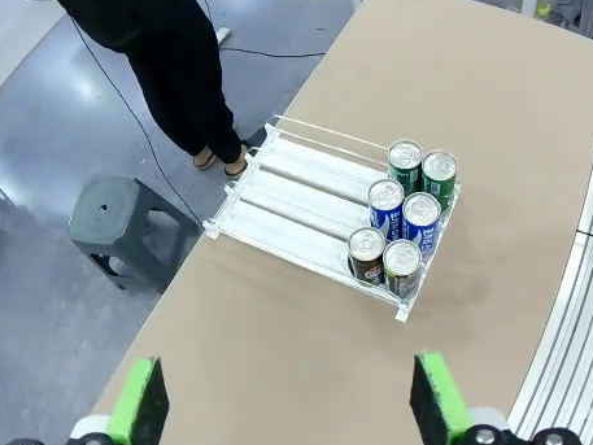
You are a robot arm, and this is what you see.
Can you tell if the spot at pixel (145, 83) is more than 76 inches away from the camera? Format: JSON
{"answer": false}
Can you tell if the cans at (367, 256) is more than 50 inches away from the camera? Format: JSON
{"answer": false}
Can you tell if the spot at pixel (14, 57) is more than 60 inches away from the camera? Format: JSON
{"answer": true}
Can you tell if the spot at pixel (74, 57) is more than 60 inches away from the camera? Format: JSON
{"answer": true}
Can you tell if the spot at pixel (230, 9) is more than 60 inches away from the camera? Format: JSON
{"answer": true}
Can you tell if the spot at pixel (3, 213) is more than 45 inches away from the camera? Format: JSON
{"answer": true}
